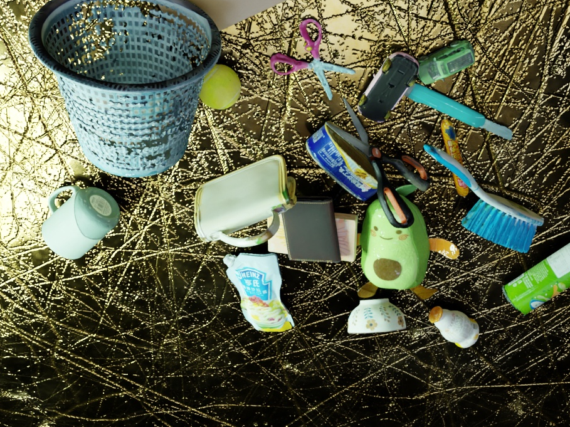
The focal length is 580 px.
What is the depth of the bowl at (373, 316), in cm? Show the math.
Edge pixels: (348, 318), (404, 315)
Real span across the view ≈ 10.9 cm
Apparent span = √((404 - 348)² + (318 - 315)²) = 56 px
Distance from the camera = focal length × real span / apparent span = 580 × 10.9 / 56 = 112.9 cm
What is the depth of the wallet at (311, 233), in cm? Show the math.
Edge pixels: (311, 197), (311, 261)
Real span across the view ≈ 10.9 cm
Apparent span = 261 - 197 = 64 px
Distance from the camera = focal length × real span / apparent span = 580 × 10.9 / 64 = 98.8 cm
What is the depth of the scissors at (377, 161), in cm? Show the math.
Edge pixels: (330, 123), (401, 227)
Real span across the view ≈ 19.9 cm
Apparent span = √((401 - 330)² + (227 - 123)²) = 126 px
Distance from the camera = focal length × real span / apparent span = 580 × 19.9 / 126 = 91.6 cm
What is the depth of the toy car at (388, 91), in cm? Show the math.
Edge pixels: (410, 55), (367, 118)
Real span across the view ≈ 11.7 cm
Apparent span = √((410 - 367)² + (118 - 55)²) = 76 px
Distance from the camera = focal length × real span / apparent span = 580 × 11.7 / 76 = 89.3 cm
